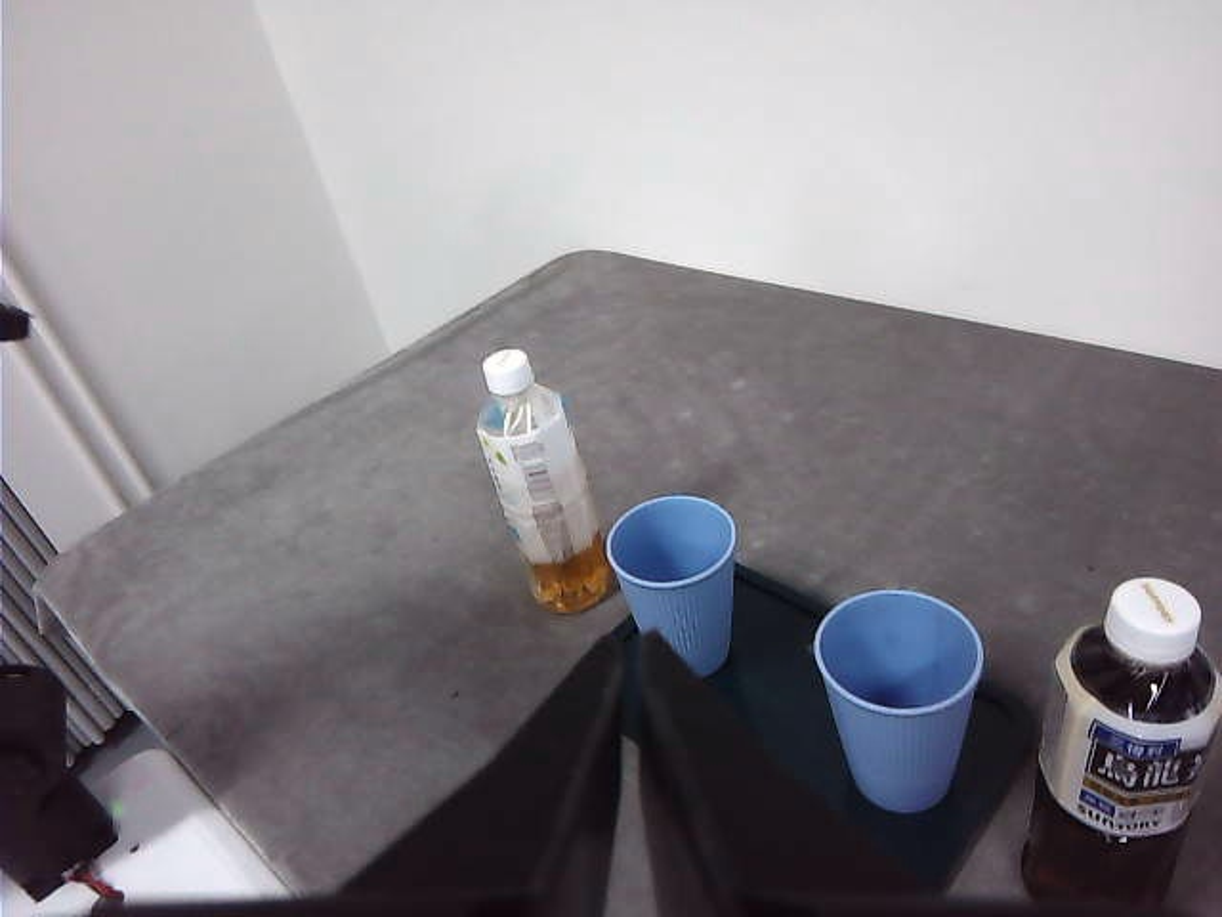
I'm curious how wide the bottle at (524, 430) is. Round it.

0.06 meters

